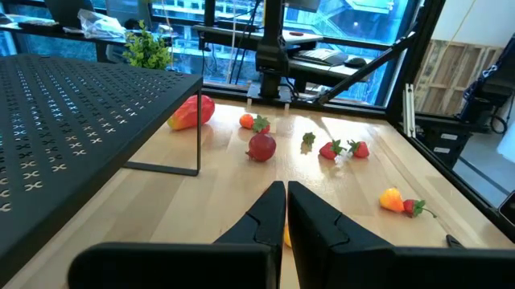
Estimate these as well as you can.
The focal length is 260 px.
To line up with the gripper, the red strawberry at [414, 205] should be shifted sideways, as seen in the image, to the left.
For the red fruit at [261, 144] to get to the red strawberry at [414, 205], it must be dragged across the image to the right.
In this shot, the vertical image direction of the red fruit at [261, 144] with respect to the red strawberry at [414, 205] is up.
